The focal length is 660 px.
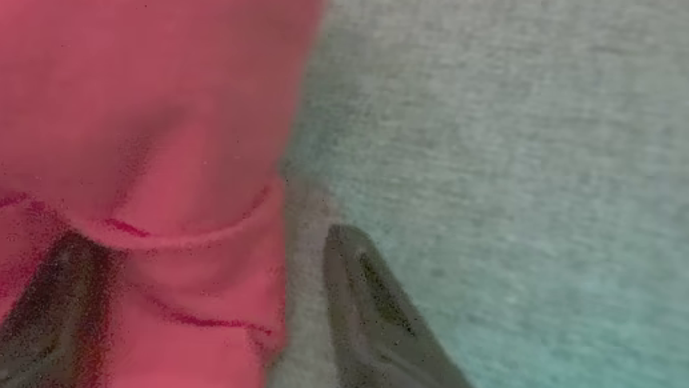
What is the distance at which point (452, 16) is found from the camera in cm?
11.7

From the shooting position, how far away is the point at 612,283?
9.3 cm

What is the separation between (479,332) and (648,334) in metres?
0.020

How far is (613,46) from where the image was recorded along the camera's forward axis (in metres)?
0.110

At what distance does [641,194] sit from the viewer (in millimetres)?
99

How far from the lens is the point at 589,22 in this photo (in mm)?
113

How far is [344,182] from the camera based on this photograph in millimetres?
105

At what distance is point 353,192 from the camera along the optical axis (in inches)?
4.09

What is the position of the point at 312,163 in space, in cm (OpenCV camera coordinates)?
(-0.5, -0.5, 10.7)

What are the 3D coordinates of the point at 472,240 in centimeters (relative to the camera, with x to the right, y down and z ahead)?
(1.7, 0.7, 9.8)

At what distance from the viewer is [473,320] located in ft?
0.305

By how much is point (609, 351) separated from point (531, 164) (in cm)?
2.8

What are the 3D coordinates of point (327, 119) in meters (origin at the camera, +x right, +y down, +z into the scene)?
(-0.003, -0.012, 0.110)

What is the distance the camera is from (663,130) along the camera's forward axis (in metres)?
0.103

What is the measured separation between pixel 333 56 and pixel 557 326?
2.21 inches
